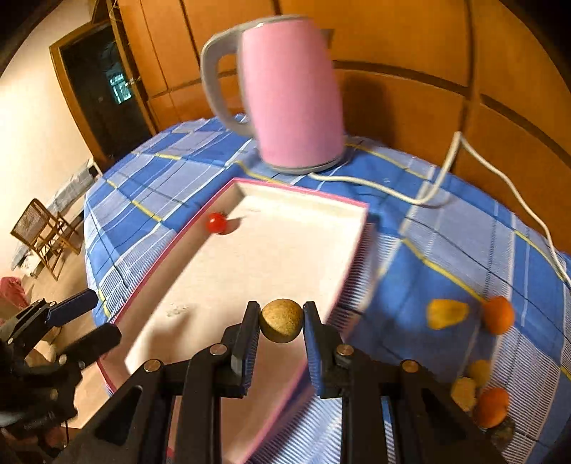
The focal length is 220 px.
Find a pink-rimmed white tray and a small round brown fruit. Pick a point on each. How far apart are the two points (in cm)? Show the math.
Pink-rimmed white tray: pixel (286, 257), depth ≈ 23.0 cm
Small round brown fruit: pixel (281, 320), depth ≈ 10.9 cm
Difference across the image ≈ 2.8 cm
Depth difference = 23.0 - 10.9 = 12.1 cm
Distance = √(difference across the image² + depth difference²) = √(2.8² + 12.1²) = 12.4 cm
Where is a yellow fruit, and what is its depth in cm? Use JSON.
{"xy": [448, 313], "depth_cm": 14.3}
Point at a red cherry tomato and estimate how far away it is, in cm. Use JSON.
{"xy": [217, 223], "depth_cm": 25.5}
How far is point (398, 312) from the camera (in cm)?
17.3
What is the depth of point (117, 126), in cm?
233.7
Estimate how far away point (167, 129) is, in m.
0.730
